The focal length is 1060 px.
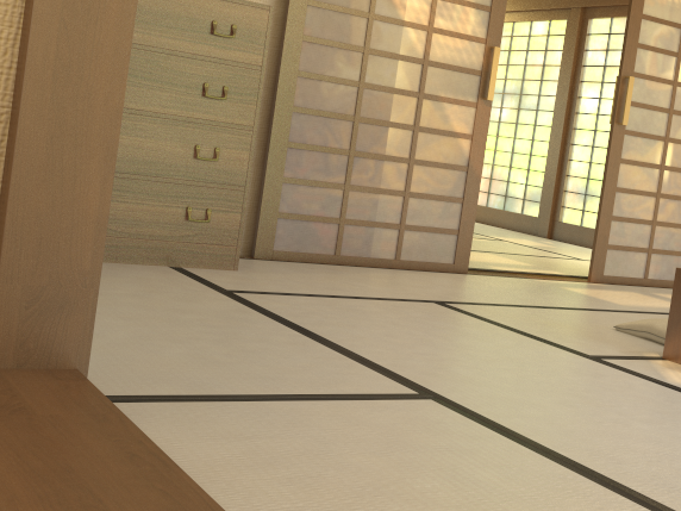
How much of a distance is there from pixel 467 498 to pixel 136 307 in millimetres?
1811

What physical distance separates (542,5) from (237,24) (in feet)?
20.7

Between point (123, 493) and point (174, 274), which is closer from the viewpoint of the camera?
point (123, 493)

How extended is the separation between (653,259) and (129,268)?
3640 mm

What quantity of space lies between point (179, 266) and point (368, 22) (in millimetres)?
1697

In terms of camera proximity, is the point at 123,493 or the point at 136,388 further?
the point at 136,388

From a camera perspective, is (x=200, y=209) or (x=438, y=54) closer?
(x=200, y=209)

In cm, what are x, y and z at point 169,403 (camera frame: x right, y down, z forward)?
(-38, 33, 246)

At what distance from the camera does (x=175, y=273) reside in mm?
4475

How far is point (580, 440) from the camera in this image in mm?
2586

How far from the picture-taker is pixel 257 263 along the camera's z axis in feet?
16.9

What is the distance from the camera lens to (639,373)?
3580mm

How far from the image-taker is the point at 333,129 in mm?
5453

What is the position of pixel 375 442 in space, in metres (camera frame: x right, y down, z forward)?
(0.08, 0.41, 2.35)

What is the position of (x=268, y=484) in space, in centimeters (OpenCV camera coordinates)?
(-13, 42, 199)

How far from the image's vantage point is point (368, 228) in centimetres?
564

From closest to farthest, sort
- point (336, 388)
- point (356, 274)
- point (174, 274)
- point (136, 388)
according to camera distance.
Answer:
point (136, 388), point (336, 388), point (174, 274), point (356, 274)

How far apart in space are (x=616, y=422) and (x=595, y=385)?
0.46 m

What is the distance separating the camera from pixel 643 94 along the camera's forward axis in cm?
642

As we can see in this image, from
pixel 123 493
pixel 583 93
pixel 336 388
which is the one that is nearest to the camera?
pixel 123 493

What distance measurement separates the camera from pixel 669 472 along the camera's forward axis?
2398 millimetres

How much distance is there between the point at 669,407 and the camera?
3.09m

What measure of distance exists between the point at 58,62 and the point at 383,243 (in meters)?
3.78
